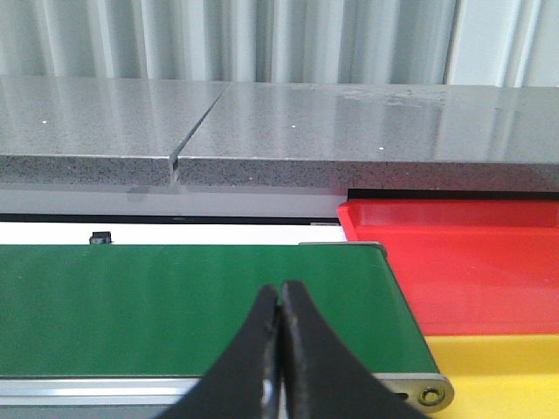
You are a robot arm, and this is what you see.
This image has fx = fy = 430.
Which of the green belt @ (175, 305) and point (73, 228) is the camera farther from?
point (73, 228)
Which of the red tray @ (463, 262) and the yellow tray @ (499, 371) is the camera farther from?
red tray
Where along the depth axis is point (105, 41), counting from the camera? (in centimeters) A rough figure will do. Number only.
96
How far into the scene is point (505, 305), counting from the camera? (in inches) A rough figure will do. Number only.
16
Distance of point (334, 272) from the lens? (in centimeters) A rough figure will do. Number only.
34
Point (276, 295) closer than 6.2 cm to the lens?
no
